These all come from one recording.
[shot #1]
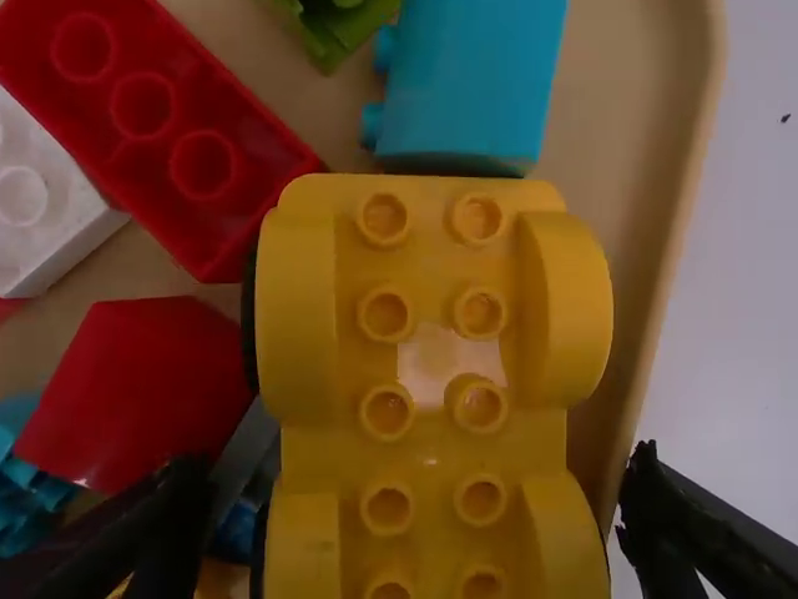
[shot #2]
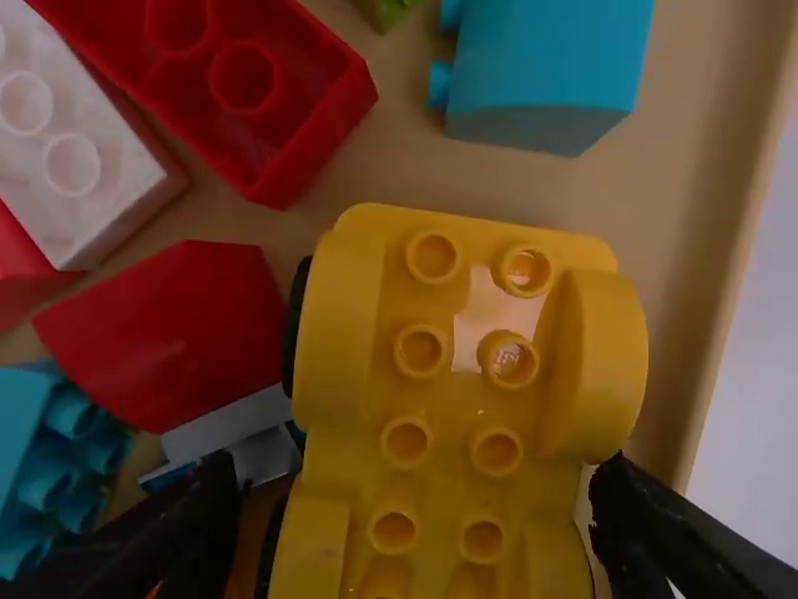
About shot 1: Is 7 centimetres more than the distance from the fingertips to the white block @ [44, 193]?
no
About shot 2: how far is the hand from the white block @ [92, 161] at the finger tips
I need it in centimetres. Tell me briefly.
Roughly 9.0 centimetres.
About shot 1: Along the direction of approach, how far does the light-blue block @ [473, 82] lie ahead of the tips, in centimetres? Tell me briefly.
About 1.8 centimetres along the axis.
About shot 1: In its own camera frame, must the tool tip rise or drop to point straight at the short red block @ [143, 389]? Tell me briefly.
Move the hand up.
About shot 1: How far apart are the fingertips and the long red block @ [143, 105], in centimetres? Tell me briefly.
approx 8.7 centimetres
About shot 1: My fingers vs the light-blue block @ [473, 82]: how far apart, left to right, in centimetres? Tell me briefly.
1.0 centimetres right, roughly.
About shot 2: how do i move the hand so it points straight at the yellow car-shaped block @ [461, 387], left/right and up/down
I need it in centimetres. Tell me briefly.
That's 0.7 centimetres right and 2.8 centimetres up.
